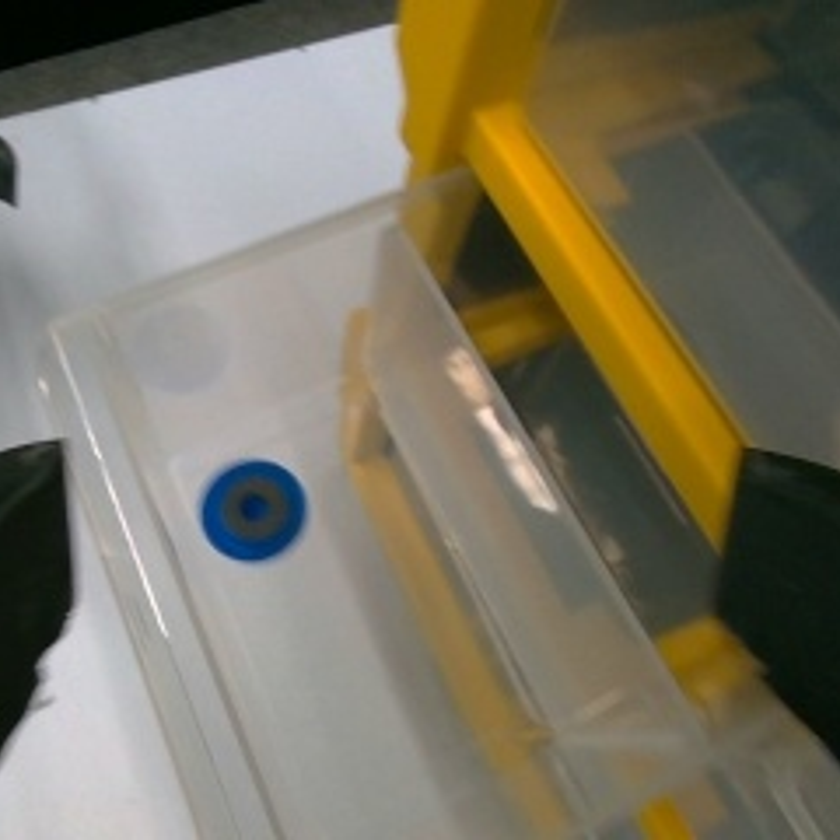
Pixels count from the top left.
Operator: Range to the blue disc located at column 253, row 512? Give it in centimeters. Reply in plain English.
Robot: The blue disc located at column 253, row 512 is at a depth of 20.4 centimeters.
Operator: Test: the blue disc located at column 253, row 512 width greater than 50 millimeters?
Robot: No
